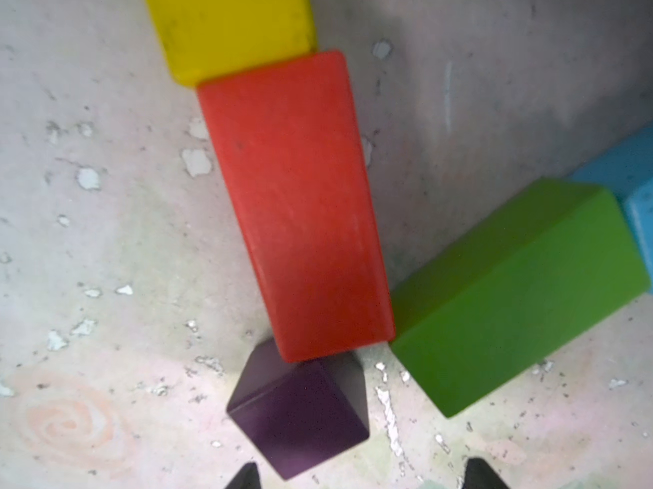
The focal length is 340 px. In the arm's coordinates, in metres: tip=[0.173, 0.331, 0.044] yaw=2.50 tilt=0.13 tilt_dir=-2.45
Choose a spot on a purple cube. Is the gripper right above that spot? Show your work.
Purple cube: pixel (303, 413)
Spot straight below the gripper: (353, 395)
Error right in the image ≈ -0.015 m
Error up in the image ≈ 0.016 m, after correcting for the viewing angle (in raw pixels, the point is below the landing spot)
Image right, in the arm's axes = (cos(yaw), sin(yaw)) = (cos(2.50), sin(2.50)) = (-0.801, 0.598)
Image up, in the arm's axes = (-sin(yaw), cos(yaw)) = (-0.598, -0.801)
Move = error right · image right + error up · image up = -0.015 · (-0.801, 0.598) + 0.016 · (-0.598, -0.801) = (0.002, -0.022) m
New position = tip + move = (0.173, 0.331) + (0.002, -0.022) = (0.175, 0.309) m
Length of the move = √(0.002² + (-0.022)²) = 0.022 m
Lined up (within 0.02 m)? 0.022 ≥ 0.02, so no
